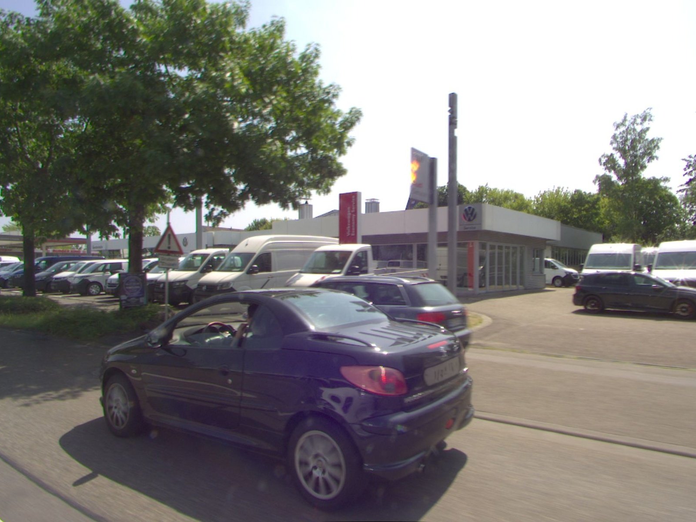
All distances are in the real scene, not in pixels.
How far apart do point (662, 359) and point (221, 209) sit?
10.6m

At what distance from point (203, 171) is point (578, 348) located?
30.4 feet

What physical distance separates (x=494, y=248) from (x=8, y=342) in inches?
903

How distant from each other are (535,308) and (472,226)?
16.1ft

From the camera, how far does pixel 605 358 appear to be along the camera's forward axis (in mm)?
7875

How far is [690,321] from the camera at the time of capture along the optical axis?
1281cm

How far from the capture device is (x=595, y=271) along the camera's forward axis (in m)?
17.7

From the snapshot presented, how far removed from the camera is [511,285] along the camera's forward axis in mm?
22987

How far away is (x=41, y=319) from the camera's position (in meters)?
13.5

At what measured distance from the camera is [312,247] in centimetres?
1823

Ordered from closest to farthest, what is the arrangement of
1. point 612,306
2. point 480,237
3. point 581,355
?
point 581,355
point 612,306
point 480,237

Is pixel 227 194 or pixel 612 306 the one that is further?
pixel 612 306

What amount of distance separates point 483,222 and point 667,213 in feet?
206

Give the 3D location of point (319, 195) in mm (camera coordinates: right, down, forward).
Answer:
(-930, -2118, 14590)

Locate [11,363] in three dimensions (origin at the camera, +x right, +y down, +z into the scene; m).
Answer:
(-5.89, 1.73, 7.82)

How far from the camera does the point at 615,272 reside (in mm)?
17091

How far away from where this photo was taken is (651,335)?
10281mm

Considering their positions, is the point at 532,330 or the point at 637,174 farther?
the point at 637,174

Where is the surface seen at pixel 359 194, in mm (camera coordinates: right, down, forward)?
(530, -2705, 18019)

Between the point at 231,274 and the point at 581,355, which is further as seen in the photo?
the point at 231,274

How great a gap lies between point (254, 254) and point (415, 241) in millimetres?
9693

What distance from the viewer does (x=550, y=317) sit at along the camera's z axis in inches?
553

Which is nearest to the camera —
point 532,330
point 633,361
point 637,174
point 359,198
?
point 633,361
